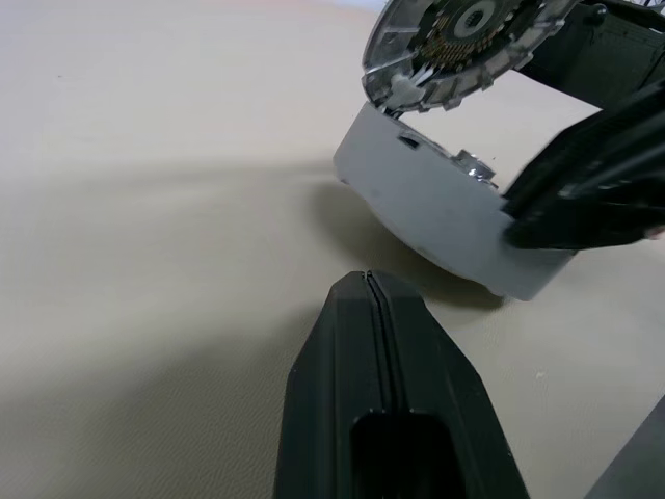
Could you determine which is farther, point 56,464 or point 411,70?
point 411,70

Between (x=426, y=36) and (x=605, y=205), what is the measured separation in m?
0.075

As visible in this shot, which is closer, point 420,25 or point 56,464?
point 56,464

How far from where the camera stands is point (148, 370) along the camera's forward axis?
101mm

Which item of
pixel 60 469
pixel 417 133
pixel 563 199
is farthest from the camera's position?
pixel 417 133

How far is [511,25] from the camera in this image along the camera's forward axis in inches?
5.28

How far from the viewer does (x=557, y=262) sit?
12.5 centimetres

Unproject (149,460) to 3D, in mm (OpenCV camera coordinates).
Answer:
(-39, 44, 85)

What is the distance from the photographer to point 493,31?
0.445ft

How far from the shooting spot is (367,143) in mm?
141

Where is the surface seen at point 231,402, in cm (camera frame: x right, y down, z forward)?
(-2.5, 3.7, 9.9)

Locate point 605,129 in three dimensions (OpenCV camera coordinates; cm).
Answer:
(7.0, -3.2, 10.2)

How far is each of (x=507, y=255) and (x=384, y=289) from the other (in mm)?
58

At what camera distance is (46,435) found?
0.278 feet

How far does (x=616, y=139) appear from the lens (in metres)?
0.101

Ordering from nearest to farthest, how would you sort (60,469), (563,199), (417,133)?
(60,469)
(563,199)
(417,133)

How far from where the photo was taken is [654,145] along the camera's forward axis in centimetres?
9.4

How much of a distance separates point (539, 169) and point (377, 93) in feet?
0.200

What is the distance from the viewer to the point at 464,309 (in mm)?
148

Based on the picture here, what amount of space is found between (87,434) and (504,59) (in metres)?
0.167

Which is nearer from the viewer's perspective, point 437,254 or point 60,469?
point 60,469

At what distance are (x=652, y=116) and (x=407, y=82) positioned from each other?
7.2 centimetres

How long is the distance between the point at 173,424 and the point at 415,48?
0.429 ft
